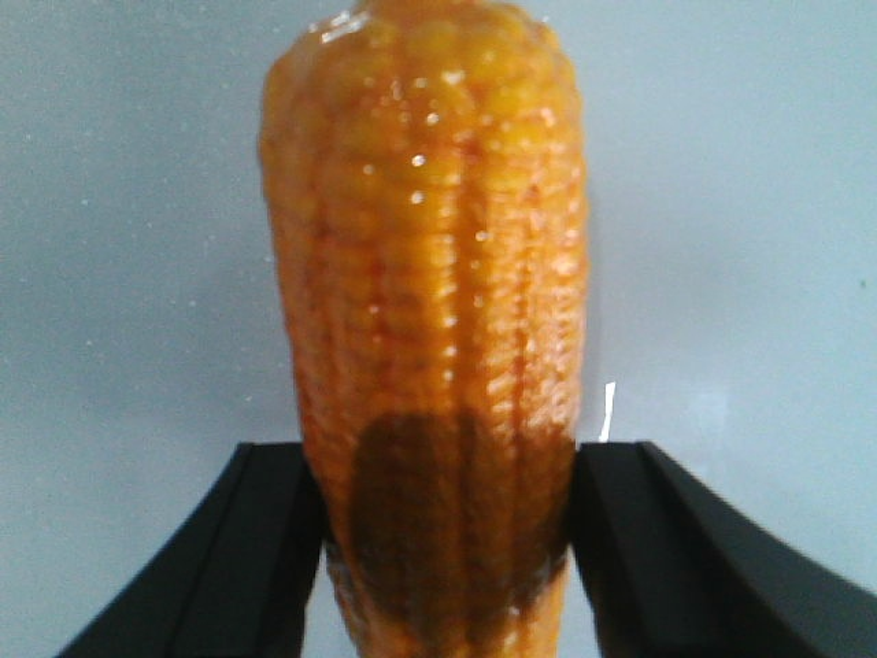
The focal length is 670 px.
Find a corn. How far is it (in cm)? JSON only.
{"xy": [421, 137], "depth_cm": 7.7}
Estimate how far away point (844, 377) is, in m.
0.136
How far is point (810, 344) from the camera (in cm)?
13.4
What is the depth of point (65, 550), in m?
0.143
